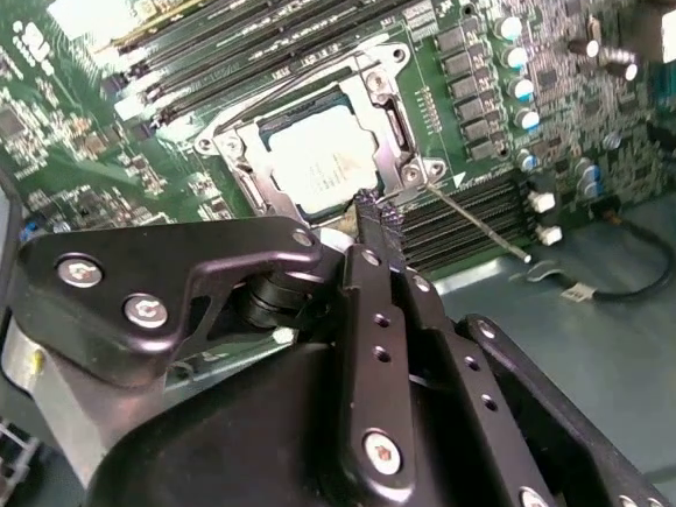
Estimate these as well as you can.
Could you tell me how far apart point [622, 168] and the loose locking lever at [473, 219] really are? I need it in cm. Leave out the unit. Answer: 7.7
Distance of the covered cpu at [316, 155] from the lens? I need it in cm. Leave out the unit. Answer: 20.8
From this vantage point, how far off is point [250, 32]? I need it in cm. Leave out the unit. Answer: 18.5
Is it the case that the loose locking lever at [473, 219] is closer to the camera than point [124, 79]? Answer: No.
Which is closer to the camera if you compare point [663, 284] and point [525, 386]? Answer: point [525, 386]
